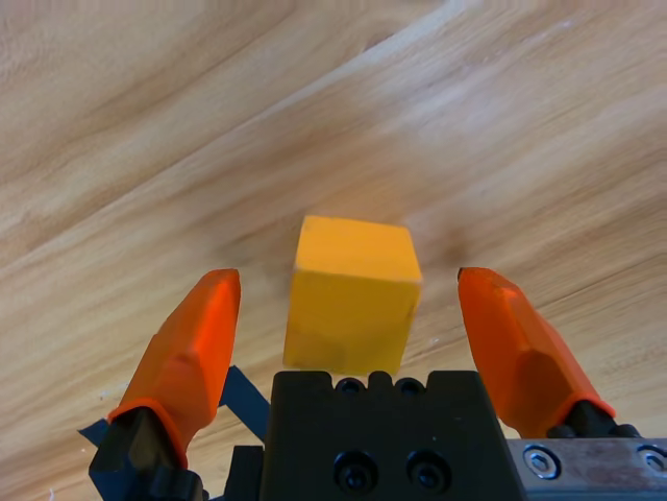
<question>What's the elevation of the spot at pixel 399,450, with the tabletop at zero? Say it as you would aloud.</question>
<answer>ten centimetres</answer>
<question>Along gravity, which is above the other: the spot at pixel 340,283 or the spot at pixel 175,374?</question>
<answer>the spot at pixel 175,374</answer>
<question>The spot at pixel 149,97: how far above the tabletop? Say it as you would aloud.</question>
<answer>zero centimetres</answer>
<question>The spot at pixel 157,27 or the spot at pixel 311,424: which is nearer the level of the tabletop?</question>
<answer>the spot at pixel 157,27</answer>
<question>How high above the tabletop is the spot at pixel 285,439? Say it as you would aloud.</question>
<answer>nine centimetres</answer>
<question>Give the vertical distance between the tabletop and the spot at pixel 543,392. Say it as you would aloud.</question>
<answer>seven centimetres</answer>
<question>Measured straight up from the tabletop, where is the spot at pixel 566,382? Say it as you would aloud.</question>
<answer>seven centimetres</answer>
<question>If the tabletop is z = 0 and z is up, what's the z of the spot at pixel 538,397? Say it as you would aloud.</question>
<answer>seven centimetres</answer>
